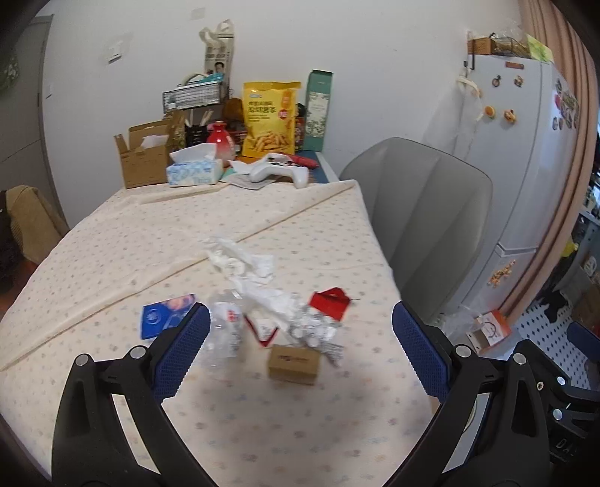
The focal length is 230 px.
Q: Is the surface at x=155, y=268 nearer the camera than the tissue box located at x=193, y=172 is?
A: yes
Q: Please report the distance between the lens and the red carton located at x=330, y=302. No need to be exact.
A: ~260 millimetres
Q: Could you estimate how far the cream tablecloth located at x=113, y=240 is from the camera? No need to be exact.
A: ~350 millimetres
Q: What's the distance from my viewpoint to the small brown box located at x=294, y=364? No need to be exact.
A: ~186 millimetres
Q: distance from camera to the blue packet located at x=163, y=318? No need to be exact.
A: ~215 millimetres
